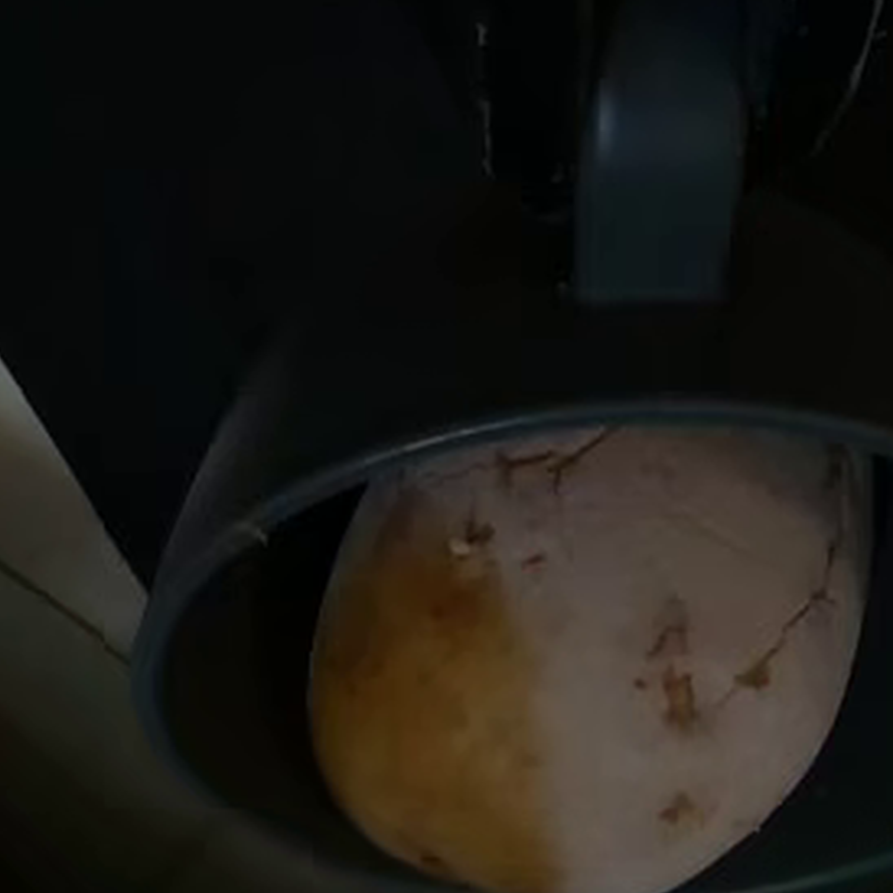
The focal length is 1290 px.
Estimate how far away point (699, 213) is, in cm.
7.8
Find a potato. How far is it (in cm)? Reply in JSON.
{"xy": [581, 650], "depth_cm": 11.0}
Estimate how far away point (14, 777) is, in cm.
83.0
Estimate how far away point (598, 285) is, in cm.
8.5
